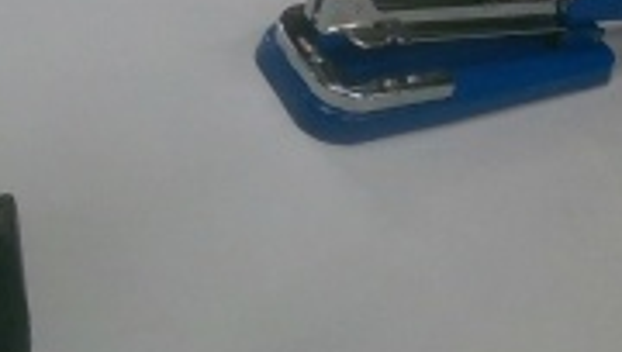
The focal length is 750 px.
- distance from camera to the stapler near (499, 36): 0.266 m
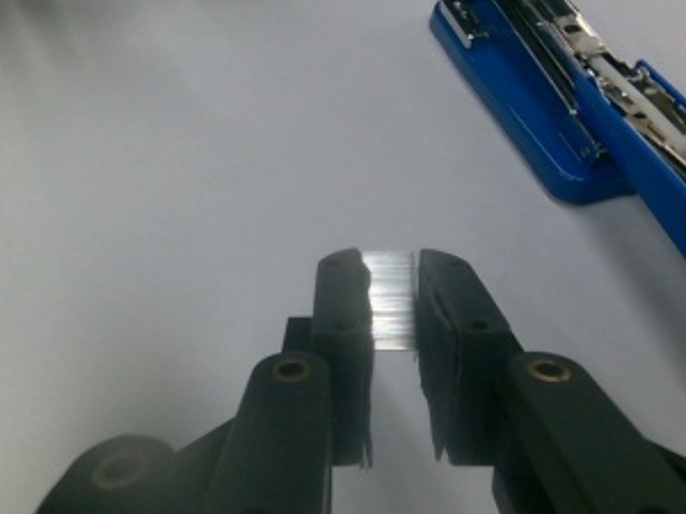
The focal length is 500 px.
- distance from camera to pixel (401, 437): 0.135 m
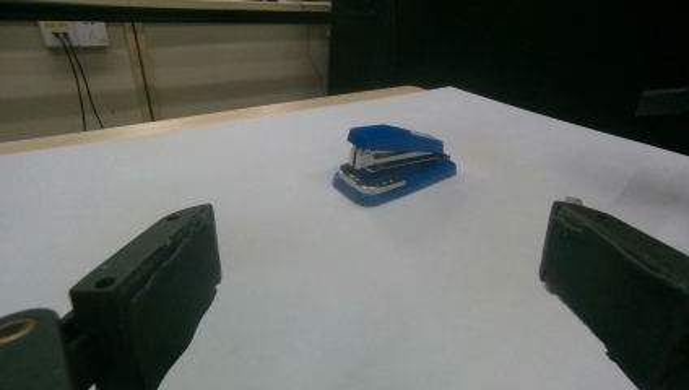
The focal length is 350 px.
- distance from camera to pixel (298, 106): 0.606 m
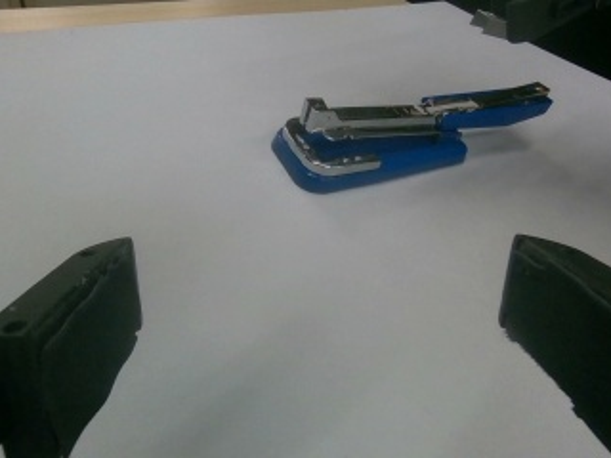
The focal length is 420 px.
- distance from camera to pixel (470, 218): 0.258 m
